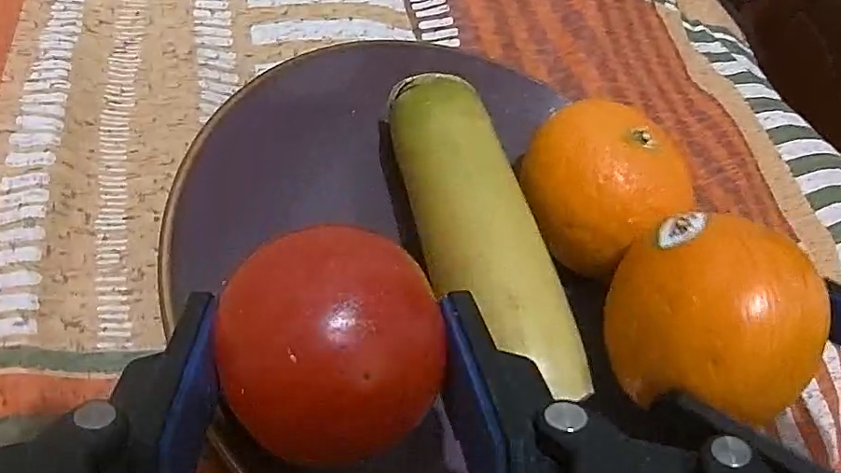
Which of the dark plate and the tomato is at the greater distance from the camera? The dark plate
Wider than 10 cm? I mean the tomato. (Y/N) N
